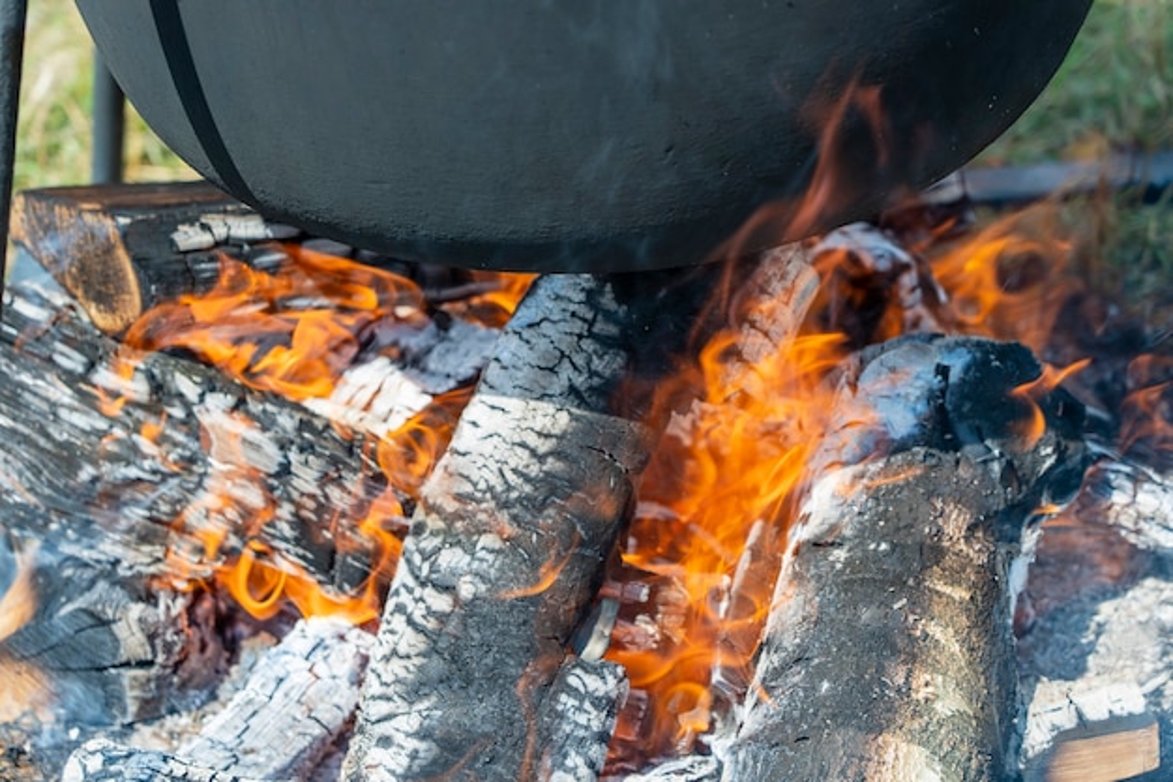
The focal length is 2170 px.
What distance is there between the metal rod at x=107, y=126 and the split log at x=135, y=242, in cm?

Approx. 34 cm.

In the real world, how wide is the split log at x=135, y=242, in cm?

Approx. 9 cm.

Between the metal rod at x=107, y=126 and the split log at x=135, y=242, which is at greater depth?

The metal rod.

Is the metal rod at x=107, y=126 more than 1.1 cm wide, edge to edge?

Yes.

